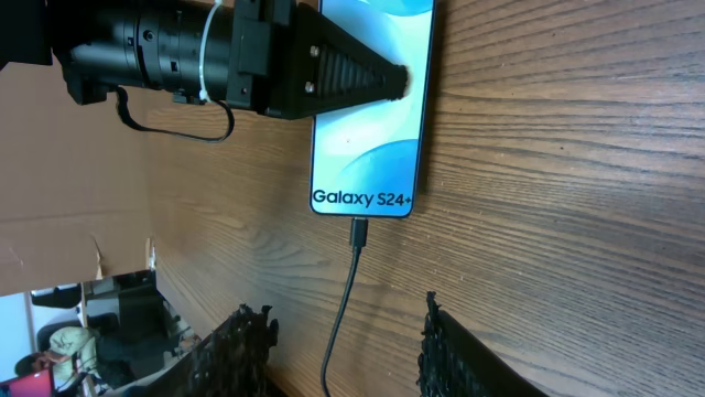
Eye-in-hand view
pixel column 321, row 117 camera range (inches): 9.5
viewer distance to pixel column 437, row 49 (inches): 10.1
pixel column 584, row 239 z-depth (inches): 7.9
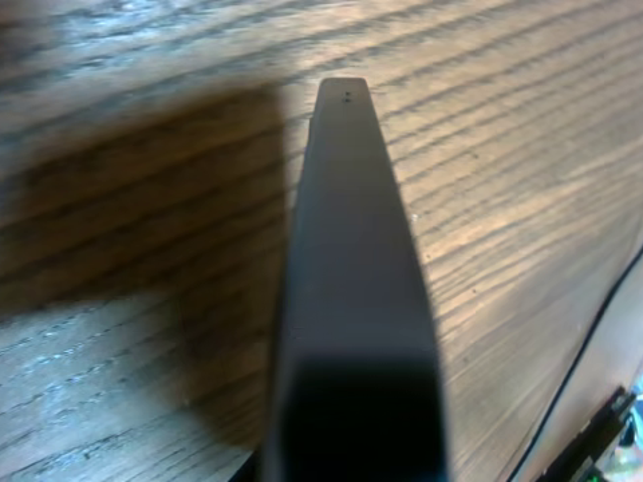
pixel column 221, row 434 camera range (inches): 4.9
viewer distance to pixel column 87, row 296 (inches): 3.5
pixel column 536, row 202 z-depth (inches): 7.2
